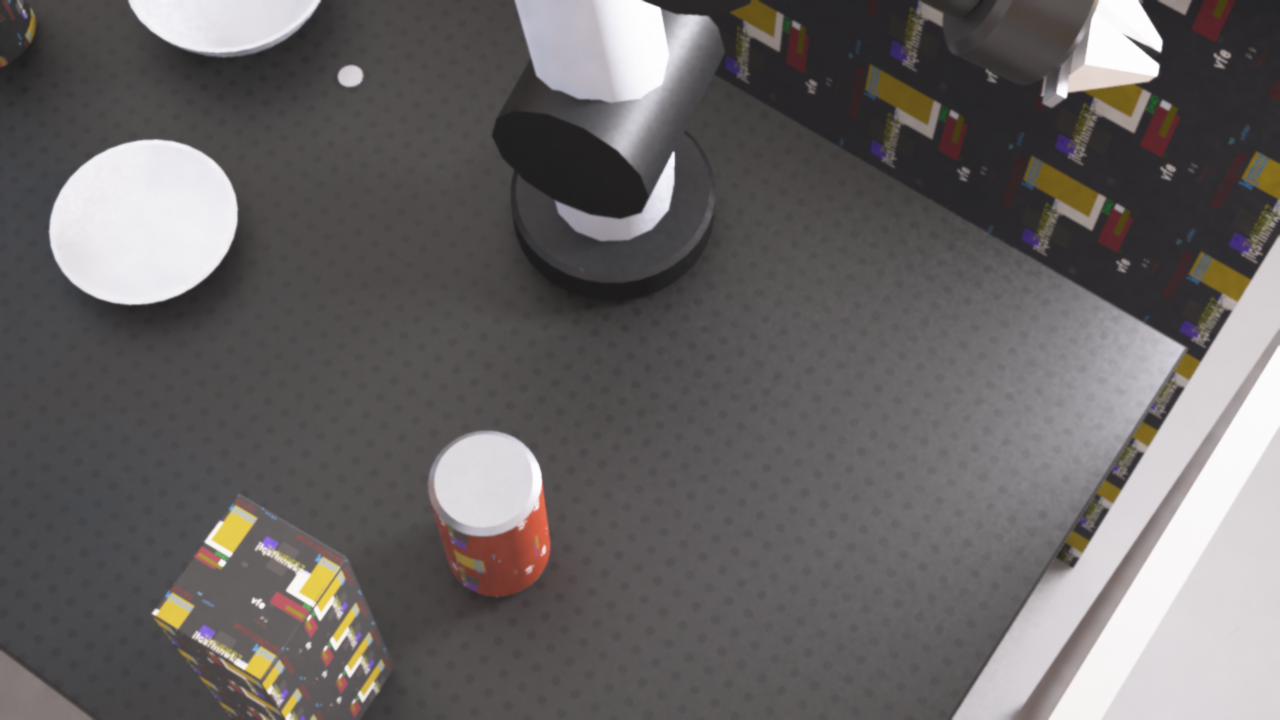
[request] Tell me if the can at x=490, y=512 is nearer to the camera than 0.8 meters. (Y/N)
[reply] N
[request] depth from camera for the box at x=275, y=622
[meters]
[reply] 1.01 meters
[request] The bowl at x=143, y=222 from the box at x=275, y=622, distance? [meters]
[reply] 0.44 meters
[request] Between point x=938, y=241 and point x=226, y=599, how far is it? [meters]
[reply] 0.57 meters
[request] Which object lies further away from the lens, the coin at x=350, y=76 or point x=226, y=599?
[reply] The coin at x=350, y=76
